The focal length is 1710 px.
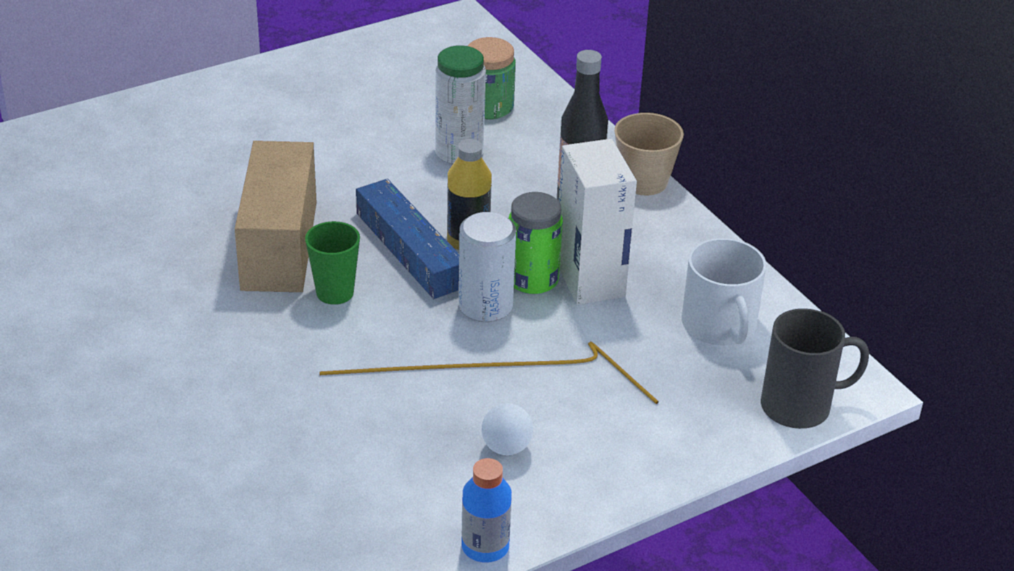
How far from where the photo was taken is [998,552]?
8.232 ft

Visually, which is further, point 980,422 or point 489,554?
point 980,422

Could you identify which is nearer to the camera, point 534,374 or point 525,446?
point 525,446

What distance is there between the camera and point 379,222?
7.088 ft

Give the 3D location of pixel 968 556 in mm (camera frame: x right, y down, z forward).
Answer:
(697, 410, 2576)

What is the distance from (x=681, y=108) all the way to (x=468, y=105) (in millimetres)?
740

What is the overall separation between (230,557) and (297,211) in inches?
18.85

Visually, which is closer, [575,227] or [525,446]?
[525,446]

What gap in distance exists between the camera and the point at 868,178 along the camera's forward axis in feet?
8.229

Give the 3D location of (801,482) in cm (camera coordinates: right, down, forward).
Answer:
(50.5, 33.7, 292.6)

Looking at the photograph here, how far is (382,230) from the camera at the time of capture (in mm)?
2159

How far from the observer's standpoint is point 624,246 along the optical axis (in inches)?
80.74

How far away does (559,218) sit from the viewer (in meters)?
2.048

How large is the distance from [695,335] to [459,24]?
2.553 feet

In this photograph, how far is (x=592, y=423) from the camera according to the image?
1927 mm

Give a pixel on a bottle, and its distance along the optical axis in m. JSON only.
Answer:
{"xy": [467, 188], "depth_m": 2.103}

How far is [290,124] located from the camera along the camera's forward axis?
7.793 feet

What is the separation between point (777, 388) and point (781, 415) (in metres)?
0.036
